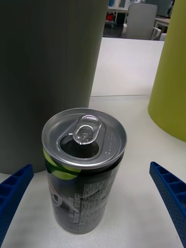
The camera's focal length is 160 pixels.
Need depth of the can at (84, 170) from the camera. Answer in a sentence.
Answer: In camera coordinates, the can at (84, 170) has a depth of 82 mm.
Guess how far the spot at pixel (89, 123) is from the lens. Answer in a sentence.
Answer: The spot at pixel (89, 123) has a depth from the camera of 105 mm.
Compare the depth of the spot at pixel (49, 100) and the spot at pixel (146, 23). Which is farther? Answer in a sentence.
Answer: Comparing how far the spot at pixel (49, 100) and the spot at pixel (146, 23) are from the camera, the farther is the spot at pixel (146, 23).
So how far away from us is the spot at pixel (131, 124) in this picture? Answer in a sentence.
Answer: In camera coordinates, the spot at pixel (131, 124) has a depth of 276 mm.
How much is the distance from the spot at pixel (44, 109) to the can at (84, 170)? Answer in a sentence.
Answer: The distance from the spot at pixel (44, 109) to the can at (84, 170) is 73 mm.
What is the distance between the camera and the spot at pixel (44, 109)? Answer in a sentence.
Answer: The camera is separated from the spot at pixel (44, 109) by 133 mm.
